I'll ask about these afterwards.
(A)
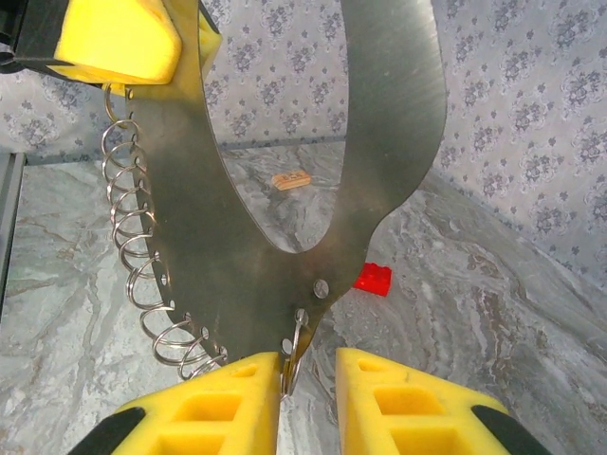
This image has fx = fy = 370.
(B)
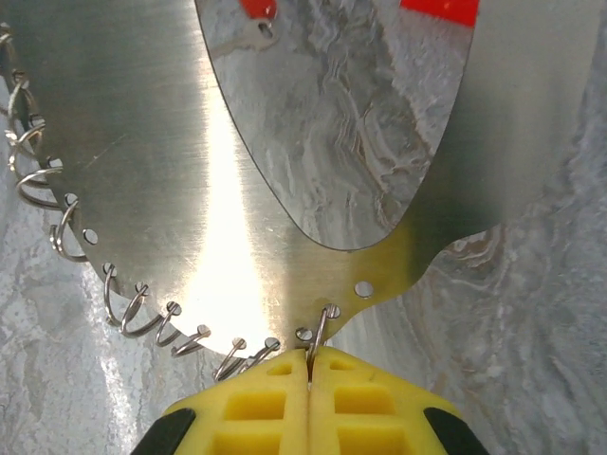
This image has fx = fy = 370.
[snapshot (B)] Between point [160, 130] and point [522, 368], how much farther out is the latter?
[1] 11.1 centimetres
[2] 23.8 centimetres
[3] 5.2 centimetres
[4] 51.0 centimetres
[1]
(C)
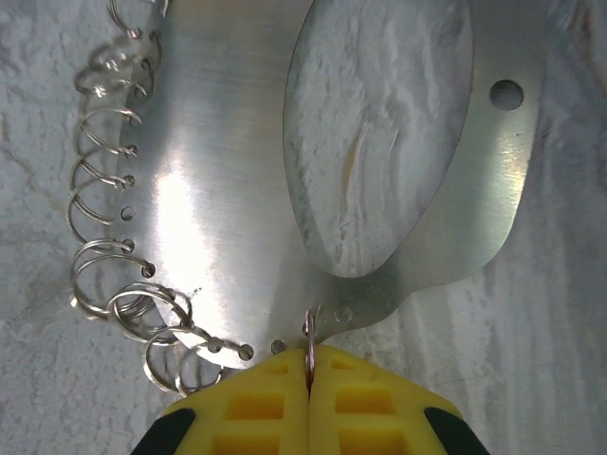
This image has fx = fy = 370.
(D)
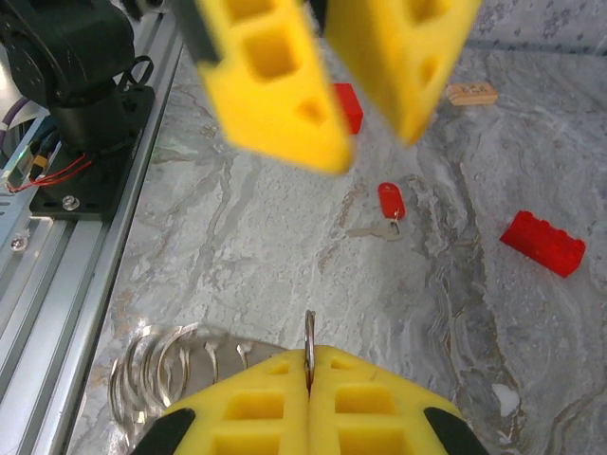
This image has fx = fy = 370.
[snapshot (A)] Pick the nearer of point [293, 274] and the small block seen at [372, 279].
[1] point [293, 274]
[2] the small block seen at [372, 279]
[1]
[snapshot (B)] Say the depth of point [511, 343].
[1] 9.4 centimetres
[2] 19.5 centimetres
[2]
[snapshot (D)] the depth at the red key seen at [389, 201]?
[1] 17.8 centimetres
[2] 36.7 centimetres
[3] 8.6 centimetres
[2]
